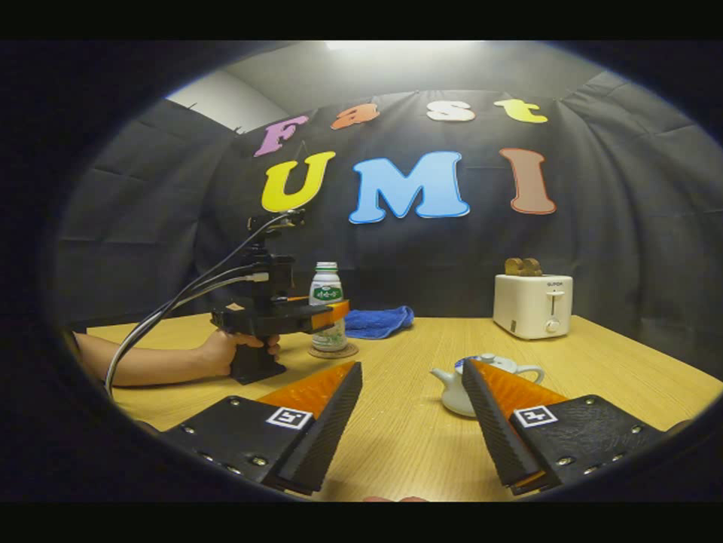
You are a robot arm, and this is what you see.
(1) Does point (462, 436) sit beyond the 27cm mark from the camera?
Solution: No
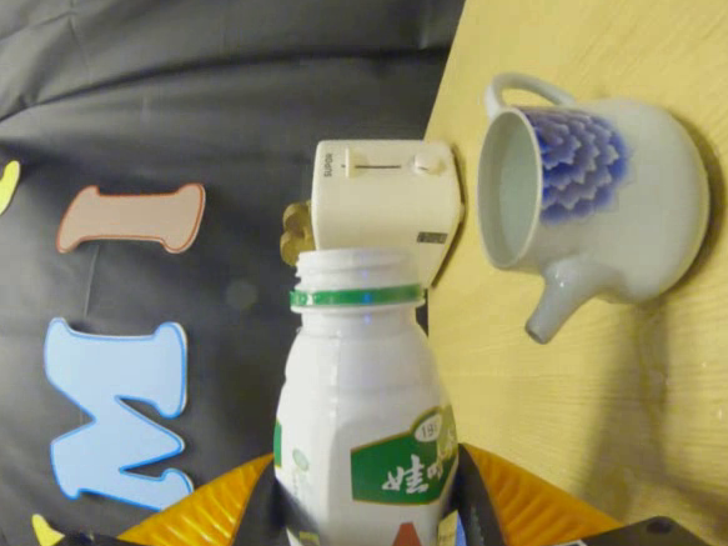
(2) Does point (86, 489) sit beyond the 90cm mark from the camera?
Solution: No
